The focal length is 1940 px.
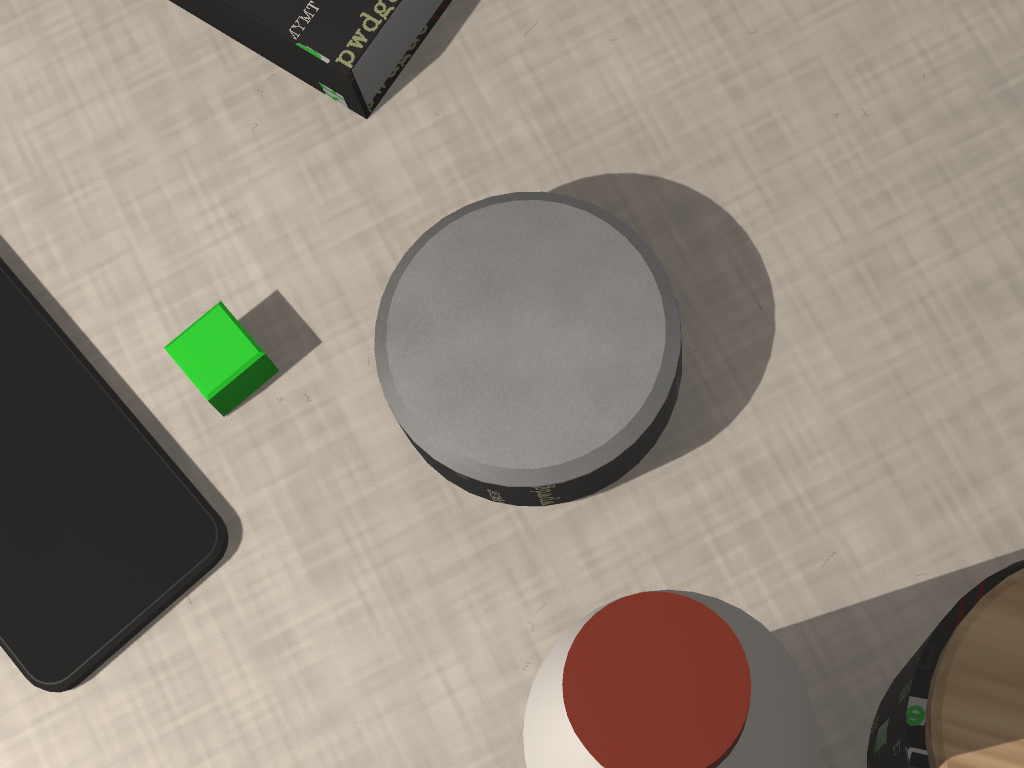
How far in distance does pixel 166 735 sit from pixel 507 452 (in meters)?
0.128

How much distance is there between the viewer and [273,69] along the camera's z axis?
23.52 inches

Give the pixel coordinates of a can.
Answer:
(530, 348)

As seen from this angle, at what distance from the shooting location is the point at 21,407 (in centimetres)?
56.8

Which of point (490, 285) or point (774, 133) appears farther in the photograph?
point (774, 133)

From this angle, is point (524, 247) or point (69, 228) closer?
point (524, 247)

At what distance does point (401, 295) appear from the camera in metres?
0.537

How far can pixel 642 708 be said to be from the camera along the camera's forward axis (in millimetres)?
307

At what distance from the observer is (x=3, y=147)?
60.0cm

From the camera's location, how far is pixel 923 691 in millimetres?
413

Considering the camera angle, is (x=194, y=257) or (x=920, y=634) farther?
(x=194, y=257)

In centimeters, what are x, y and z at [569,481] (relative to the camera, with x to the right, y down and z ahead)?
(1.6, 2.6, 52.4)

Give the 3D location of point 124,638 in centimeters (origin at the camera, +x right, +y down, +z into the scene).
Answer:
(-11.0, 7.2, 54.9)

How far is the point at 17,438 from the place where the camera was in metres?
0.566

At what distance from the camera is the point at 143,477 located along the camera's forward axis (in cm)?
55.9

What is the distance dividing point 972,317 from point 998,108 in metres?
0.065

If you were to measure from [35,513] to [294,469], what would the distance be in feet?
0.248
